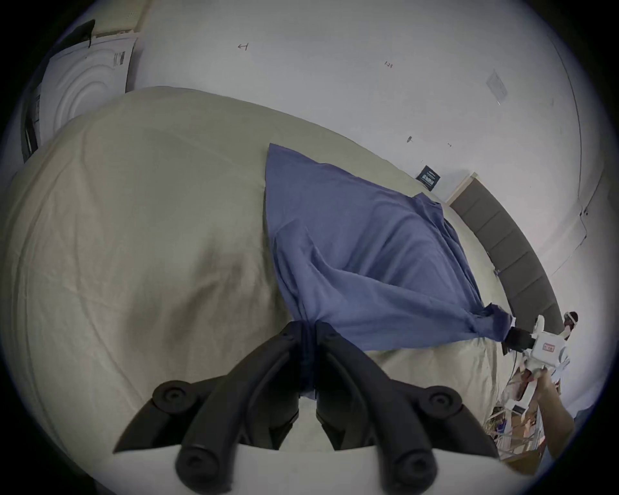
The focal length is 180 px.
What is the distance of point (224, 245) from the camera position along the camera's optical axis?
16.5 cm

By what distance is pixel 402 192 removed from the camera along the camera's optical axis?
1.781ft

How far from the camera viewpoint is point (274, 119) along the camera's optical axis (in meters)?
0.511

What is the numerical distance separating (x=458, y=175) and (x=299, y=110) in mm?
1151

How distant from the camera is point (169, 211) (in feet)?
0.498

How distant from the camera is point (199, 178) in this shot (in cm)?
19.5

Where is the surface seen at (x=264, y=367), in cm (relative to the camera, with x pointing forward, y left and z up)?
(6.4, 1.9, -4.9)

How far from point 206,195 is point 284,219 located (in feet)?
0.325

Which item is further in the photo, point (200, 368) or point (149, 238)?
point (149, 238)

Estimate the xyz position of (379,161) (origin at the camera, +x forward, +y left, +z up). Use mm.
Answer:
(739, -317, 397)

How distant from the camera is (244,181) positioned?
0.749 feet

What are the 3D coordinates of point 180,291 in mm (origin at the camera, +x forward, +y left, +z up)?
(122, 106, -35)

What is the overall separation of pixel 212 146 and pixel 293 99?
675 millimetres

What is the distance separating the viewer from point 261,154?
0.295m

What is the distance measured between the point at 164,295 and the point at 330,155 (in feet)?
1.574

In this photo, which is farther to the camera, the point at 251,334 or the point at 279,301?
the point at 279,301

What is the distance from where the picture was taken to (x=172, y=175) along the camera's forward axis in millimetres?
179

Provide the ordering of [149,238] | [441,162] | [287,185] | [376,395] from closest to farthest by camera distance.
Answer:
[376,395] < [149,238] < [287,185] < [441,162]

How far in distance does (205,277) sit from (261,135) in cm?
35.7

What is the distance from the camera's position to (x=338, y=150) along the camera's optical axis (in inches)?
20.74

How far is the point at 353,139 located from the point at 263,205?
2.797 ft

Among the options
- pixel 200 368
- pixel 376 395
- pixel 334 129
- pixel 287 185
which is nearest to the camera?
pixel 376 395
